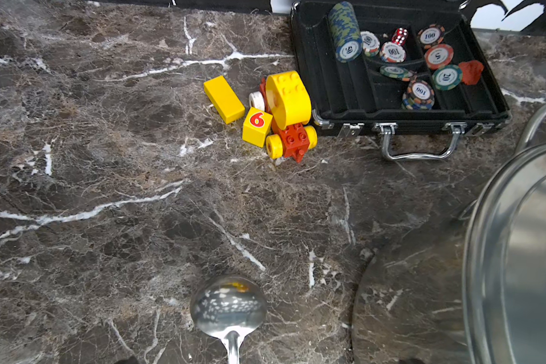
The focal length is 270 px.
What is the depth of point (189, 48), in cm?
38.5
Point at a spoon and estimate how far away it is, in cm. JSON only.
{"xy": [228, 306], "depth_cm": 23.9}
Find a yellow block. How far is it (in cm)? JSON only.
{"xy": [220, 93], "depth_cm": 34.8}
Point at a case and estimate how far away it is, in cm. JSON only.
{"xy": [370, 108], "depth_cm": 36.8}
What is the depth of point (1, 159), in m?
0.296
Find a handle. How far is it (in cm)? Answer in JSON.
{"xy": [233, 338], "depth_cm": 22.8}
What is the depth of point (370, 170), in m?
0.358
